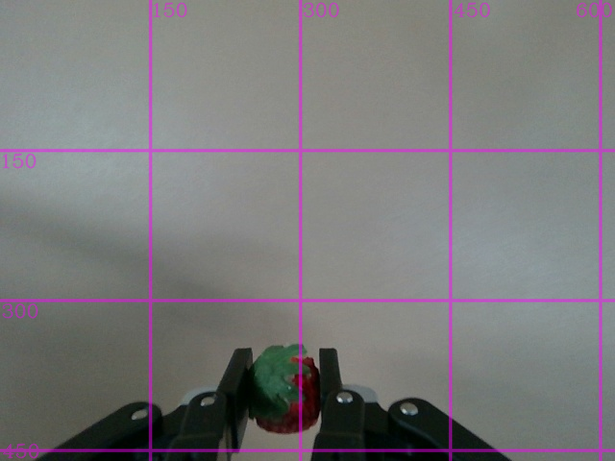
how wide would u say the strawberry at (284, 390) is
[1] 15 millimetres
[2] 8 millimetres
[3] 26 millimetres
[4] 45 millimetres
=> [3]
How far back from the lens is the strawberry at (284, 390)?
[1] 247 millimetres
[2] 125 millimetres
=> [2]
